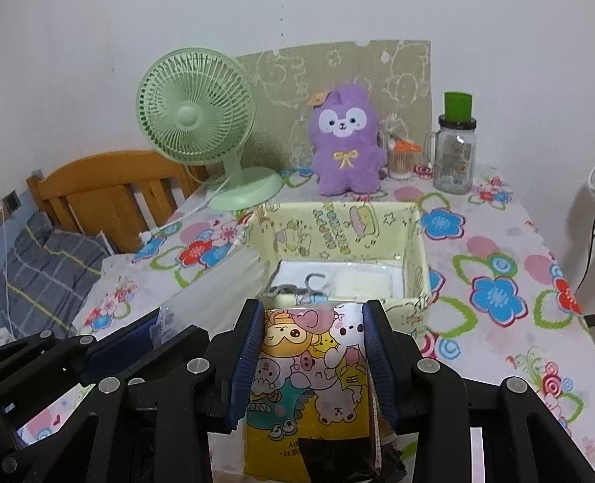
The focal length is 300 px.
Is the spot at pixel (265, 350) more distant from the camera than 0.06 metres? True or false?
True.

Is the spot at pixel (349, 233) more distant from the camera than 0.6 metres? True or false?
False.

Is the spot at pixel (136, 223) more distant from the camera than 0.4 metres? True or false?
True.

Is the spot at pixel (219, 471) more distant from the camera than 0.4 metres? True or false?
False.

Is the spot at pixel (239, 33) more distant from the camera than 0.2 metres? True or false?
True.

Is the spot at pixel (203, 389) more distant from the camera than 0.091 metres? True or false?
False.

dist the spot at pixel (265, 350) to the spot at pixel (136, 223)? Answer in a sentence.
In the real scene, the spot at pixel (265, 350) and the spot at pixel (136, 223) are separated by 0.961 metres, point to point.

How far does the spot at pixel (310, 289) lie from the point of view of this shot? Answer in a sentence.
The picture puts the spot at pixel (310, 289) at a depth of 0.370 metres.

